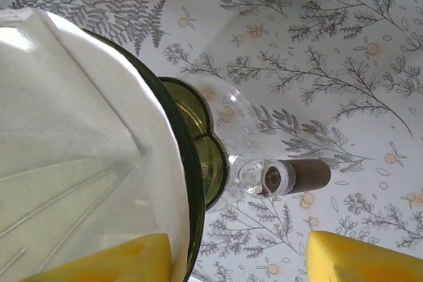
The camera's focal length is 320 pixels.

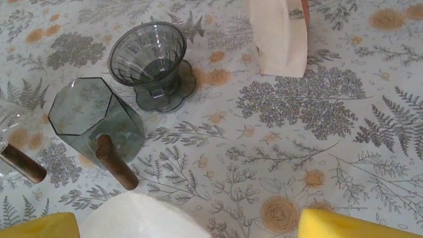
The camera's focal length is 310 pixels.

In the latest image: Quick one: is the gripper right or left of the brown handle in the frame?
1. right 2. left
1
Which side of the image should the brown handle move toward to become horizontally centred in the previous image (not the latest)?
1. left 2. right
1
